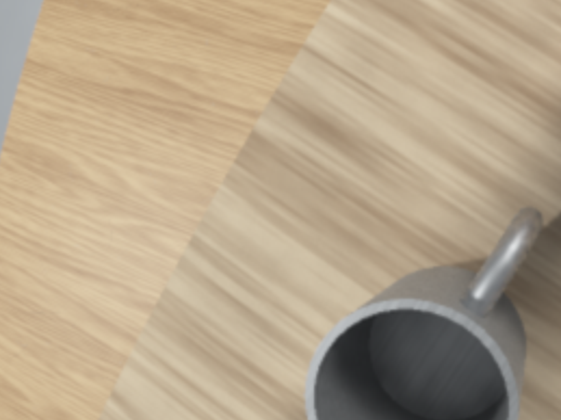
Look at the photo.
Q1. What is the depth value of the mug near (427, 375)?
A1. 0.286m

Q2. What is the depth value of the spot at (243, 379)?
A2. 0.321m

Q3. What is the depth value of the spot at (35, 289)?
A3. 0.365m

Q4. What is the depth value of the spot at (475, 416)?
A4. 0.277m

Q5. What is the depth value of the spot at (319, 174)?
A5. 0.303m

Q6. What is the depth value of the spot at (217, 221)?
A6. 0.321m

